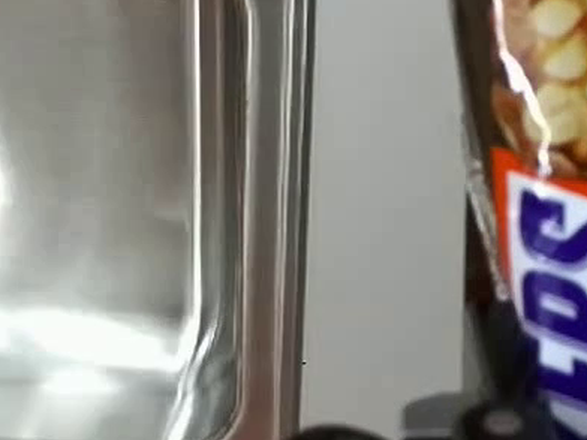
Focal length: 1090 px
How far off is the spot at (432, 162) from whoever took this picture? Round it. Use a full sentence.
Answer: The z-distance from the camera to the spot at (432, 162) is 54 centimetres.
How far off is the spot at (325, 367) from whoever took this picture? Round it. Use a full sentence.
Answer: The z-distance from the camera to the spot at (325, 367) is 60 centimetres.
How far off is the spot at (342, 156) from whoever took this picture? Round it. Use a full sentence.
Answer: The z-distance from the camera to the spot at (342, 156) is 55 centimetres.
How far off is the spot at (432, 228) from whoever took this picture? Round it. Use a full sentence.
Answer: The z-distance from the camera to the spot at (432, 228) is 56 centimetres.
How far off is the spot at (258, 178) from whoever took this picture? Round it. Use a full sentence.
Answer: The z-distance from the camera to the spot at (258, 178) is 55 centimetres.
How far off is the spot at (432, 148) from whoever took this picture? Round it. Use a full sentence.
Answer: The z-distance from the camera to the spot at (432, 148) is 54 centimetres.
